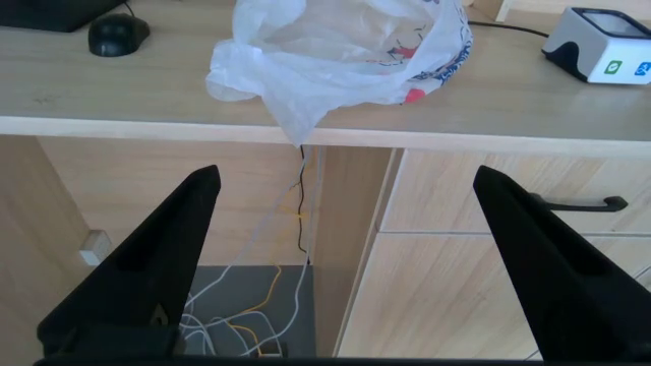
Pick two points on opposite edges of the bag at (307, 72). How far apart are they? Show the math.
Real size ≈ 22.1 cm
Edge pixels: (210, 72), (454, 72)
Apparent size = 454 − 210 = 244 px
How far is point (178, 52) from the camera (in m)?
0.38
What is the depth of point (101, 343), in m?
0.06
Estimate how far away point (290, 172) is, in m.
0.90
